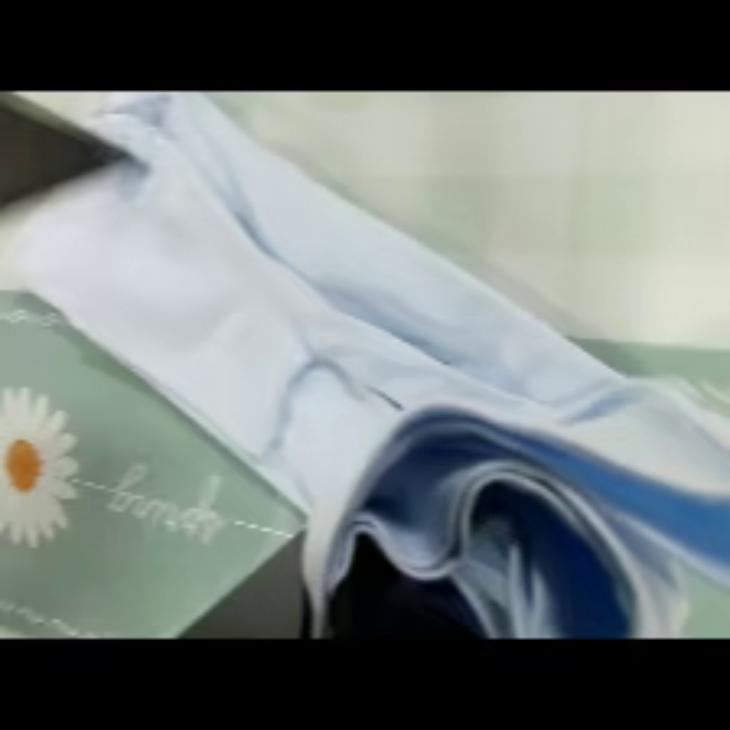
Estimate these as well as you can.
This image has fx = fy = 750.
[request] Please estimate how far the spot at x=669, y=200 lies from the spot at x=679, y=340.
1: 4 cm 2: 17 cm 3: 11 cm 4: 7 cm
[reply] 4
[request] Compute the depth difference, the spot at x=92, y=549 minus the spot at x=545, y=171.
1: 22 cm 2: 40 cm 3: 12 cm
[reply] 3
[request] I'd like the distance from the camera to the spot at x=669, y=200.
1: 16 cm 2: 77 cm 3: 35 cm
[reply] 3
